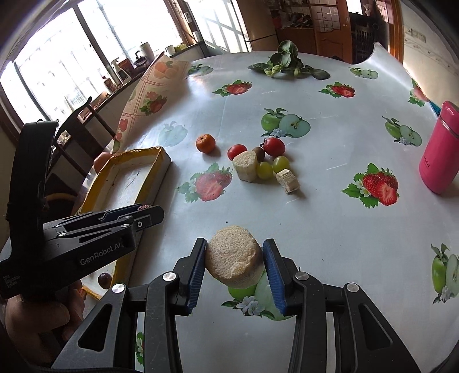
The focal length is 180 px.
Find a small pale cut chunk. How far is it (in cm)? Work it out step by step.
Position in the image: (286, 178)
Edge pixels: (280, 171), (295, 190)
Apparent size = sqrt((295 - 280)**2 + (190 - 171)**2) = 24 px
Physical size ~ 3.0 cm
Distance from the camera = focal length * physical size / apparent size = 180 * 3.0 / 24 = 22.5 cm
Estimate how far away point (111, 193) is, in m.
0.347
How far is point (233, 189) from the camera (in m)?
0.257
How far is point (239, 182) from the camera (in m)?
0.261
